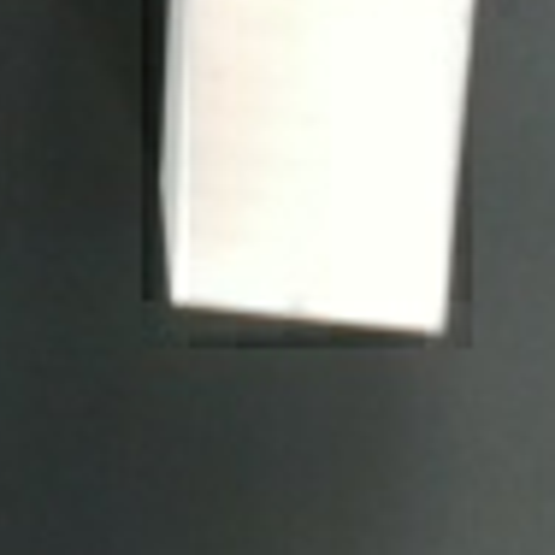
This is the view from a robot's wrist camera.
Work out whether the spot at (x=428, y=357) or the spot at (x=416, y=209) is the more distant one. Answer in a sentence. Out of the spot at (x=428, y=357) and the spot at (x=416, y=209), the one further from the camera is the spot at (x=428, y=357).
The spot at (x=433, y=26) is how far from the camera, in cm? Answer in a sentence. The spot at (x=433, y=26) lies at roughly 10.2 cm from the camera.
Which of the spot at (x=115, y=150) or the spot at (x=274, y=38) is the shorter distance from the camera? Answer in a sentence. Between the spot at (x=115, y=150) and the spot at (x=274, y=38), the lens is nearest to the spot at (x=274, y=38).
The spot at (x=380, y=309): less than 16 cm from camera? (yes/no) Yes
